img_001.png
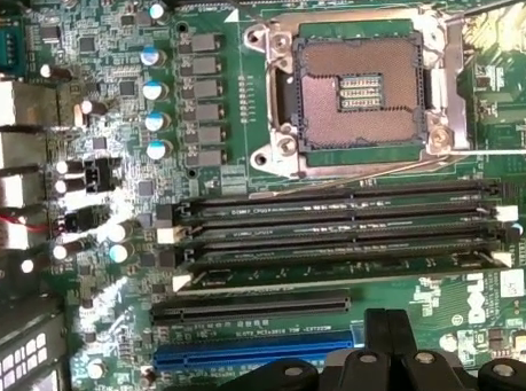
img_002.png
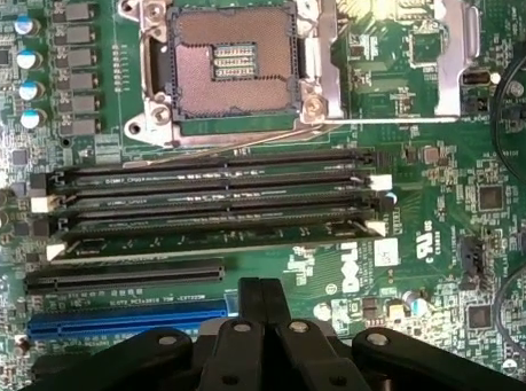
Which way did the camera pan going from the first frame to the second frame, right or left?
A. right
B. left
A
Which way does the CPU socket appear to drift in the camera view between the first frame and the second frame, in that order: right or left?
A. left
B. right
A
